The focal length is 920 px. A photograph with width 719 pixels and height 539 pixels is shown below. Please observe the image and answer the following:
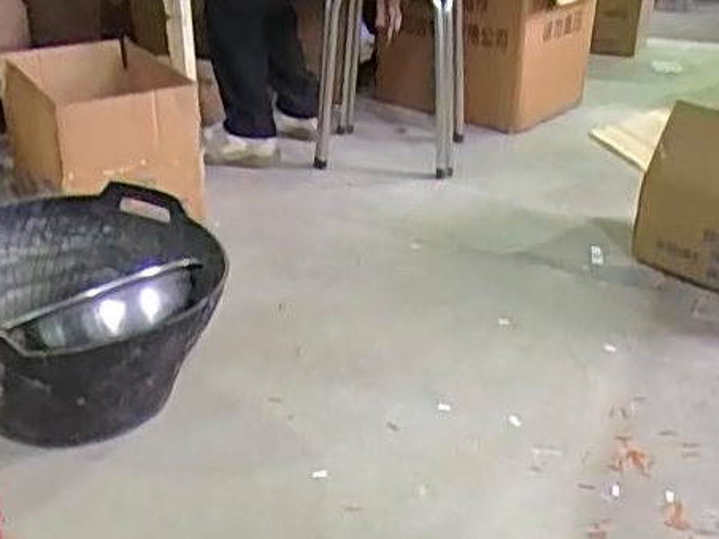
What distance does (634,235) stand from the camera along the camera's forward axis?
1.723 meters

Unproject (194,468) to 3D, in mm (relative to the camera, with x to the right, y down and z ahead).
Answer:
(-217, 262, 1208)

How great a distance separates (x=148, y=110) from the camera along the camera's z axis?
67.24 inches

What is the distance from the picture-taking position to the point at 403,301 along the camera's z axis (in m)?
1.652

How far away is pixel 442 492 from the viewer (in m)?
1.207

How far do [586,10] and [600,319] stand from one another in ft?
3.131

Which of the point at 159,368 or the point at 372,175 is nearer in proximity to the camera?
the point at 159,368

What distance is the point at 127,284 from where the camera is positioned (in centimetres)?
110.6

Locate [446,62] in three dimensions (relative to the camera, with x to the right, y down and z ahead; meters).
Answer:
(0.220, -0.522, 2.330)

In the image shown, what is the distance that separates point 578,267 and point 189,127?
776mm

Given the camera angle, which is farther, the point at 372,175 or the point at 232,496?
the point at 372,175

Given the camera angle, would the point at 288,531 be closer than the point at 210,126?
Yes

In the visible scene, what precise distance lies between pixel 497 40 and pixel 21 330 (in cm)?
142.5

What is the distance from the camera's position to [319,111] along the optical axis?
2.305 metres

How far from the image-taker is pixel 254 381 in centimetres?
141.0

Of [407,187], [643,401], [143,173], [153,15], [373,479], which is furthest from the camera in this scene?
[153,15]

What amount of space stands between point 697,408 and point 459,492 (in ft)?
1.327

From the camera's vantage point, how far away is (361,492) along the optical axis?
1.182 meters

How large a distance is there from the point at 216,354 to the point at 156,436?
0.238 meters

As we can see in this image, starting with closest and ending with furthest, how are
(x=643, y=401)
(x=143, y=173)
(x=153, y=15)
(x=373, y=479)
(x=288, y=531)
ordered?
(x=288, y=531) → (x=373, y=479) → (x=643, y=401) → (x=143, y=173) → (x=153, y=15)

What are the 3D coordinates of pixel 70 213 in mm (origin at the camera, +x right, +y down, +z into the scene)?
(-451, -88, 1431)

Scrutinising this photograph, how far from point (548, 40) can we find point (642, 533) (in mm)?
1502

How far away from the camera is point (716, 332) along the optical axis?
1518 mm
